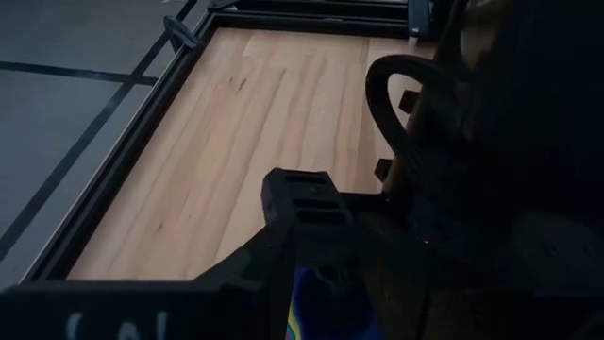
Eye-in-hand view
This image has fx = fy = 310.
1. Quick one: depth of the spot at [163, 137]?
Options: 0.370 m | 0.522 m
0.370 m
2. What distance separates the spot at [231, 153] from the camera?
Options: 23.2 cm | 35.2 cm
35.2 cm
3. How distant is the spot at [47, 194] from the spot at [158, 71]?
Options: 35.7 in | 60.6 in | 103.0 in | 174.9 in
35.7 in
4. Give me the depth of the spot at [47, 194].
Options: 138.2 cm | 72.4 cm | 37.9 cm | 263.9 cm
138.2 cm
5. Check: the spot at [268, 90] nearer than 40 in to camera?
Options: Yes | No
Yes
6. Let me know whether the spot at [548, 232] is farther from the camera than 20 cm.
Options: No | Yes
No
